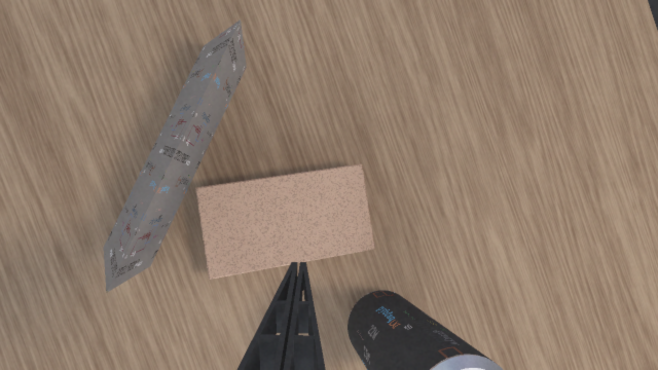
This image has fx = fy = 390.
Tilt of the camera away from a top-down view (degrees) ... 10
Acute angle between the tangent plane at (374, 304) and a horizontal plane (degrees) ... 90
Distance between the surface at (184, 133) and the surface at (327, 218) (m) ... 0.111
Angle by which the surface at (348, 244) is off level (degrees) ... 0
